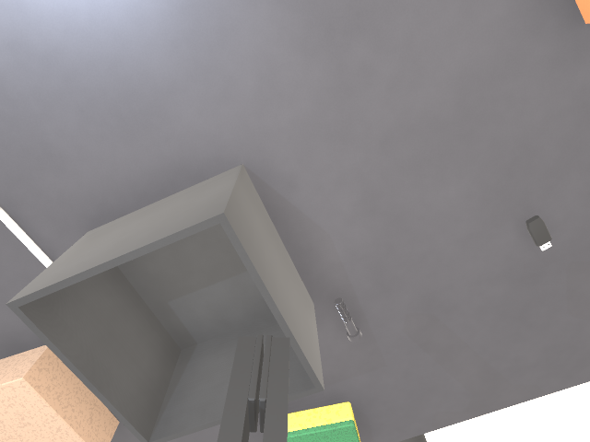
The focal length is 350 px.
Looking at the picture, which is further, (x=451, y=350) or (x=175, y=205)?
(x=451, y=350)

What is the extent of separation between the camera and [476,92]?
239 millimetres

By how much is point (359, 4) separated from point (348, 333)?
10.06 inches

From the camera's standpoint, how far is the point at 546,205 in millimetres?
276

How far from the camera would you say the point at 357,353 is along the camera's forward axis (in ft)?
1.098

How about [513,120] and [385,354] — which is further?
[385,354]

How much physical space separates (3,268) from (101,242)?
0.431 feet

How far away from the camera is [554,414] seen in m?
1.445

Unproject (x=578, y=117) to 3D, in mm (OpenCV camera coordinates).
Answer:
(200, -73, 248)

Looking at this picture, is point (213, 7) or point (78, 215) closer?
point (213, 7)

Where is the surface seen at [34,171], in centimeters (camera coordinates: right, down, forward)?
(-18.7, -3.5, 25.3)

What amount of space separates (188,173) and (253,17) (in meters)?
0.112

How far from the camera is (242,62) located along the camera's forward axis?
0.227 metres

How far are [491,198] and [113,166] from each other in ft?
0.931

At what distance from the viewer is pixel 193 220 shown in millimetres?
183

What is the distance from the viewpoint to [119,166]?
25.3 centimetres

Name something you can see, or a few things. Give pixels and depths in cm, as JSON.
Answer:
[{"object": "bolt", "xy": [348, 321], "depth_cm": 30.6}, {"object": "plug", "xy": [538, 232], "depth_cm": 27.9}, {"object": "box", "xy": [49, 402], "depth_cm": 29.8}, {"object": "bin", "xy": [174, 307], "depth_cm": 30.2}, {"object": "sponge", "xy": [324, 424], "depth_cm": 34.6}]

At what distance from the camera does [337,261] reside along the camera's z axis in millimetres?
291
